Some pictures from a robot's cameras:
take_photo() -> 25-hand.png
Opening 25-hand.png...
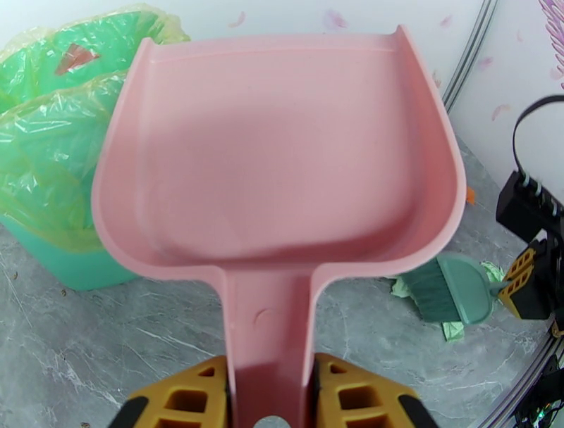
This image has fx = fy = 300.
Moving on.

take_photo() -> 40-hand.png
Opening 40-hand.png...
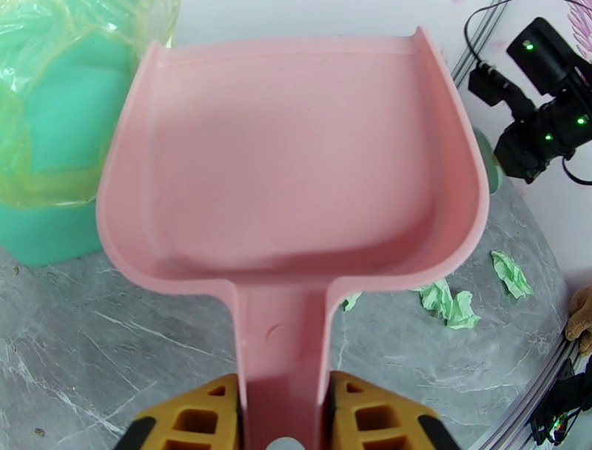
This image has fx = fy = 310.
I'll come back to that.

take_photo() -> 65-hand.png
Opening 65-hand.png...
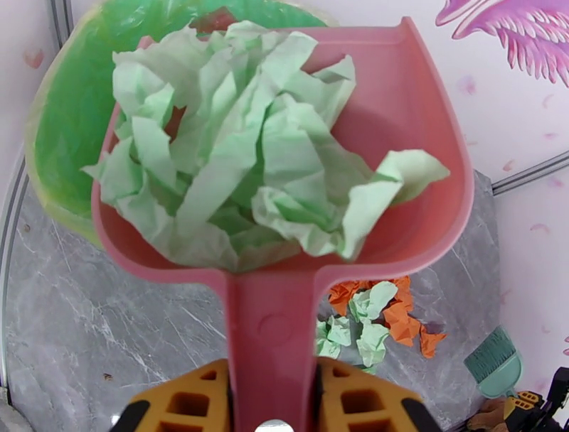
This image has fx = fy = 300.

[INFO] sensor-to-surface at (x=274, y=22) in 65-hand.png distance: 8.8 inches.
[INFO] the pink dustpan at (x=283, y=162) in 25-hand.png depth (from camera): 4.7 inches.
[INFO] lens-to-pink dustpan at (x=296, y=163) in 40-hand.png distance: 4.8 inches.
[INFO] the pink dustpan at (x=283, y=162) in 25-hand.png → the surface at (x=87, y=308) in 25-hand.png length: 12.8 inches.
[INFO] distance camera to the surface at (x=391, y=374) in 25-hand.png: 12.2 inches.
